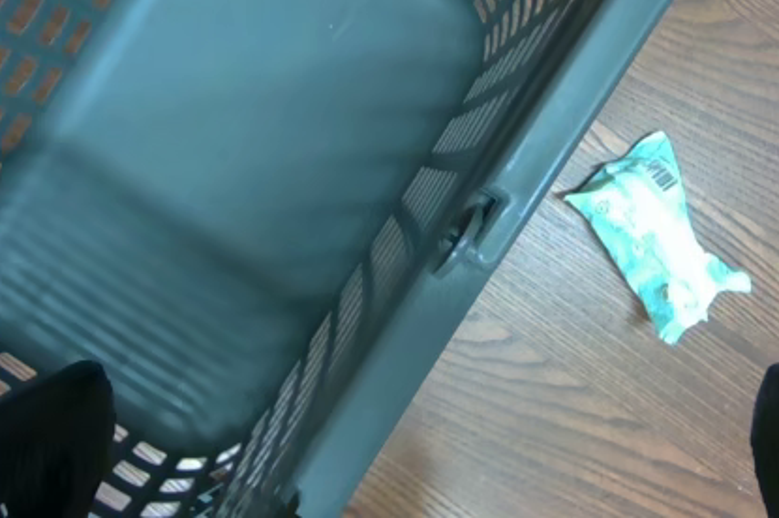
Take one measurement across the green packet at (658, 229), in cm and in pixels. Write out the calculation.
Actual span: about 12.2 cm
Edges: (612, 162), (708, 303)
Span in the image = sqrt((708 - 612)^2 + (303 - 162)^2) = 171 px
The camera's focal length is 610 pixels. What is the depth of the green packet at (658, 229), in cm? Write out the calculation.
Depth = focal length * actual span / span in the image = 610 * 12.2 / 171 = 43.5 cm
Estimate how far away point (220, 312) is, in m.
0.42
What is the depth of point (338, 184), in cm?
41.8
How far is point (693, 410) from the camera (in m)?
0.43
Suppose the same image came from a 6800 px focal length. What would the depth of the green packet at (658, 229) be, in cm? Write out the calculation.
Depth = focal length * actual span / span in the image = 6800 * 12.2 / 171 = 485.1 cm
